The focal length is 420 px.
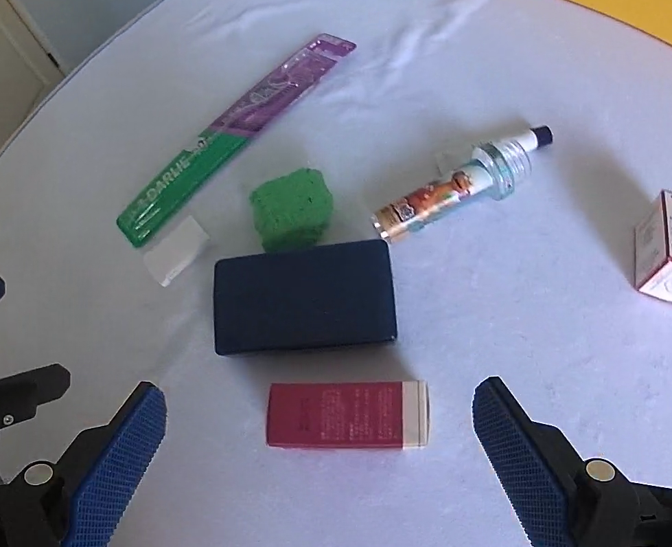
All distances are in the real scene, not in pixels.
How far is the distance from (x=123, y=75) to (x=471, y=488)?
1.555ft

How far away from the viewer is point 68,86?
40.2cm

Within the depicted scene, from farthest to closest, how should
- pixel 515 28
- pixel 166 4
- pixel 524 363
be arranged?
pixel 166 4, pixel 515 28, pixel 524 363

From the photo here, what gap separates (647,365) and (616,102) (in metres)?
0.20

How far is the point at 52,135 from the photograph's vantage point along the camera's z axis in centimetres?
35.9

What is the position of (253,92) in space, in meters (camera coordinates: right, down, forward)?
(-0.063, -0.141, 0.303)

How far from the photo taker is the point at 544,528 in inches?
2.62

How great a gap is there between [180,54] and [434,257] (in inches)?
13.10

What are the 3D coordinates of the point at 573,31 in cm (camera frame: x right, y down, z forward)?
(21.7, -21.8, 29.2)

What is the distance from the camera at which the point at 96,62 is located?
1.356ft

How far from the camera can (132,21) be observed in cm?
44.9

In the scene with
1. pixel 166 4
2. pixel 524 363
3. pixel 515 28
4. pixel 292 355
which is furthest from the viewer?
pixel 166 4

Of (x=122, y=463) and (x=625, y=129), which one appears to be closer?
(x=122, y=463)

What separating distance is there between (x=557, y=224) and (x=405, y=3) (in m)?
0.26

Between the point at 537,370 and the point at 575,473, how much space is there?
0.13 m

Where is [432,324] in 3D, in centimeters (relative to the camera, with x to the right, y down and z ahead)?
(4.8, 2.5, 20.7)

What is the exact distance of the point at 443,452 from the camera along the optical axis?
17.9cm

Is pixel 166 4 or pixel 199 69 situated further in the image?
pixel 166 4

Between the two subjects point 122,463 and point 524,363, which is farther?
point 524,363

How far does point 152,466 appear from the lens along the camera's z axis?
19.7cm

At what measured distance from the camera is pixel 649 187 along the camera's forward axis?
21.6cm

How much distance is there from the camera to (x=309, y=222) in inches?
8.92

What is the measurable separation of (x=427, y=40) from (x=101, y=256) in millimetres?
306
